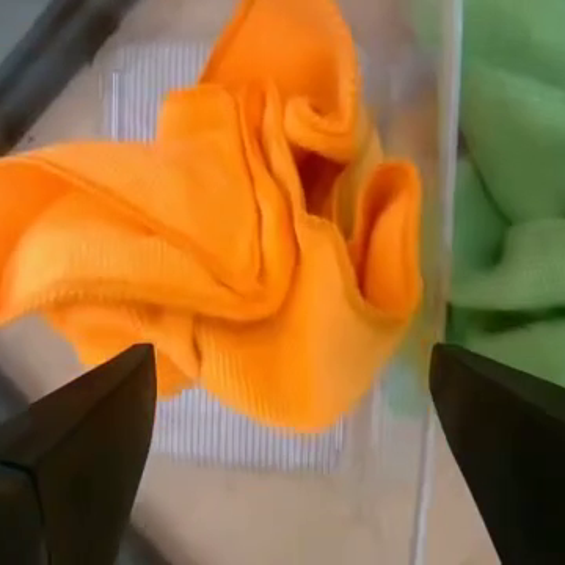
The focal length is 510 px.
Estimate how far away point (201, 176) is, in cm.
16.1
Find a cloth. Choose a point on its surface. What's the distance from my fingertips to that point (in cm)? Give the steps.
Where the fingertips would meet: at (296, 376), depth: about 11.0 cm
Cloth: at (211, 242), depth: about 15.7 cm
Ahead = object depth - fingertip depth = 15.7 - 11.0 = 4.7 cm
Right of the fingertips: about -2.2 cm
Down from the fingertips: about -3.3 cm
Total distance = sqrt(ahead^2 + right^2 + down^2) = sqrt(4.7^2 + (-2.2)^2 + (-3.3)^2) = 6.1 cm
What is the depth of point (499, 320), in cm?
18.8
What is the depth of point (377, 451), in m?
0.236
